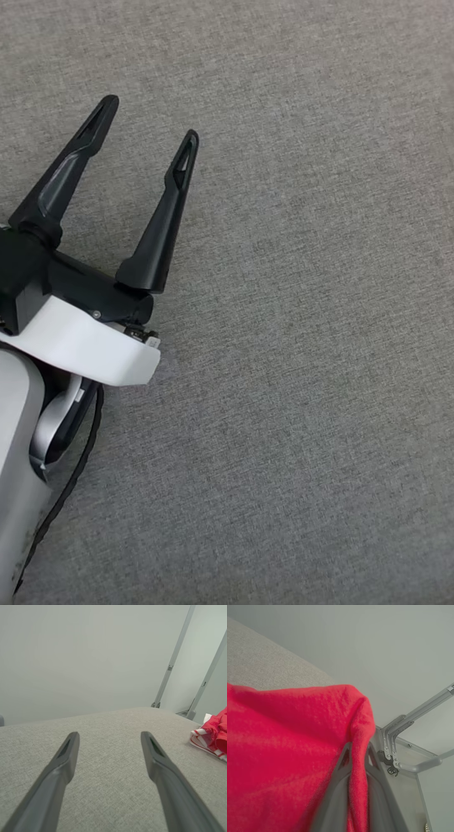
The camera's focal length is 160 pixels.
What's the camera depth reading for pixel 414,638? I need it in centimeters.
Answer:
54.3
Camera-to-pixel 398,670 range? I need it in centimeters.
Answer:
62.7
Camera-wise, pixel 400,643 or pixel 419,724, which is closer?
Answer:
pixel 400,643
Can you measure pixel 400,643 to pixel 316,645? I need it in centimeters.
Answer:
30.0
